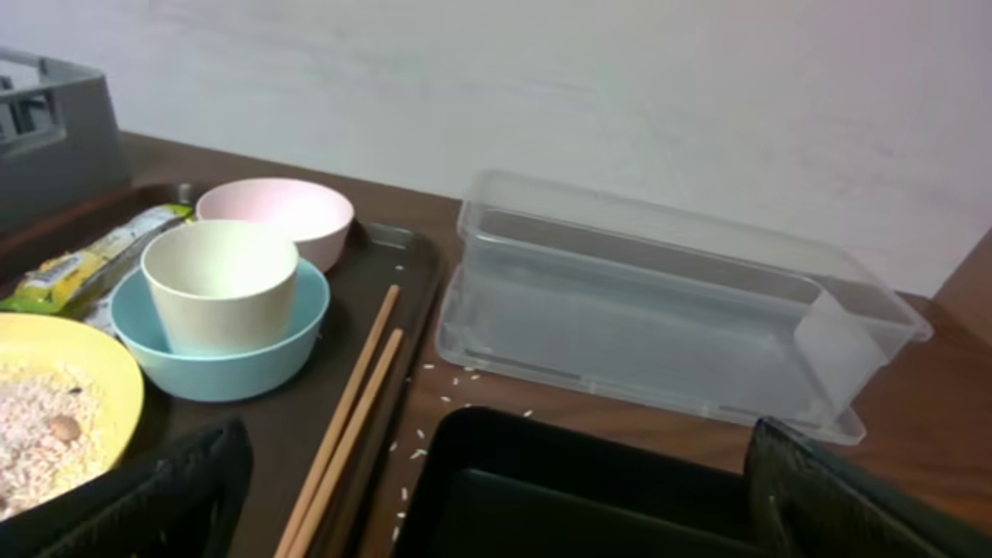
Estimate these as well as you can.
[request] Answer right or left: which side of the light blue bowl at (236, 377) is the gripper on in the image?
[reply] Right.
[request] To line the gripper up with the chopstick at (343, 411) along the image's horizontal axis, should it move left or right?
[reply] Left.
